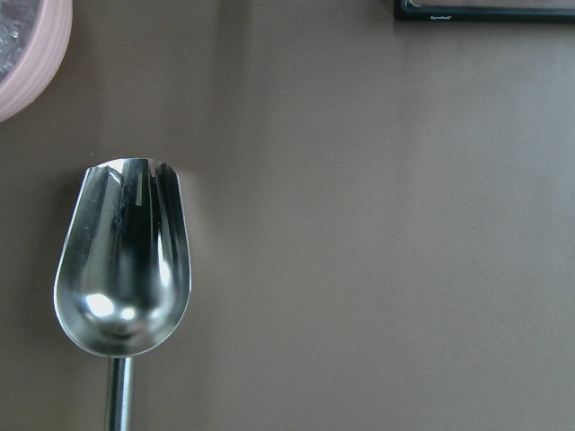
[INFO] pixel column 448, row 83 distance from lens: 331 mm
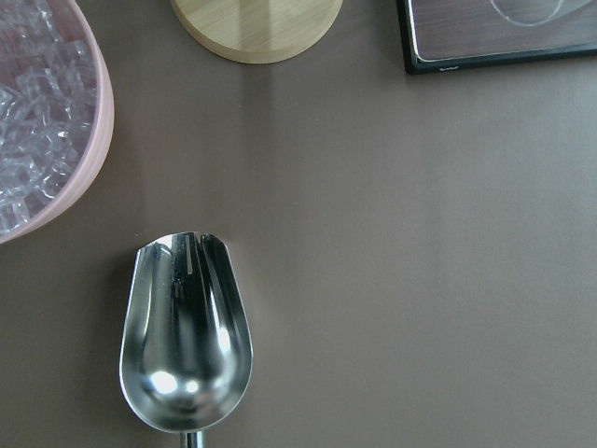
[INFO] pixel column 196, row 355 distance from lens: 329 mm
